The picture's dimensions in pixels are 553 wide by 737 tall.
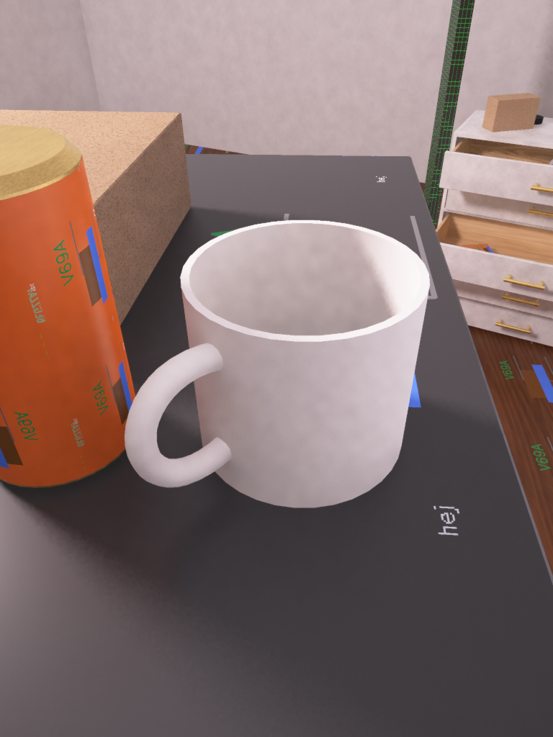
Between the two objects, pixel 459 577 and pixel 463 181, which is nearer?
pixel 459 577

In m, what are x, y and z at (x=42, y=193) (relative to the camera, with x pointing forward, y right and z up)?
(0.162, -0.067, 0.050)

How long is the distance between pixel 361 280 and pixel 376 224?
0.196 m

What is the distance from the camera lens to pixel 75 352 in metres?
0.194

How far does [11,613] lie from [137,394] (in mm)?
85

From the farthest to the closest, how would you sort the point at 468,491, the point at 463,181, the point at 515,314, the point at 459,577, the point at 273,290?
the point at 515,314
the point at 463,181
the point at 273,290
the point at 468,491
the point at 459,577

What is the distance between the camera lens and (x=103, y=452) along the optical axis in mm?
223

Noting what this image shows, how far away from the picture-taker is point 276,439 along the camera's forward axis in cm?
19.5

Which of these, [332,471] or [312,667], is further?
[332,471]

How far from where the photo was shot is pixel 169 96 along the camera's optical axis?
3.306 m

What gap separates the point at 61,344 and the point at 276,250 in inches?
3.88

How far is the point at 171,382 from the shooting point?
0.566 feet

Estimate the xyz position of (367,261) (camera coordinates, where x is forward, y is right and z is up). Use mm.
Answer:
(233, 38, 44)

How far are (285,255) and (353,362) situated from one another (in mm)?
85

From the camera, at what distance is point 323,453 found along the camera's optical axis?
19.8 cm

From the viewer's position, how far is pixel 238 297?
24.5cm

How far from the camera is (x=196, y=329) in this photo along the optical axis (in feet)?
0.619

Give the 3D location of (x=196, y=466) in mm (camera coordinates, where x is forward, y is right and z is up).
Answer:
(202, -28, -35)

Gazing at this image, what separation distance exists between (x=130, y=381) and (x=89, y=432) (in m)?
0.030

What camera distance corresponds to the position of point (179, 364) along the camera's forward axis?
175mm

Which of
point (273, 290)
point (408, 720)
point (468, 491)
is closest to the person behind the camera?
point (408, 720)

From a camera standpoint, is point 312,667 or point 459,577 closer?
point 312,667

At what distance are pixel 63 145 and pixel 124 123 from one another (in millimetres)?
232
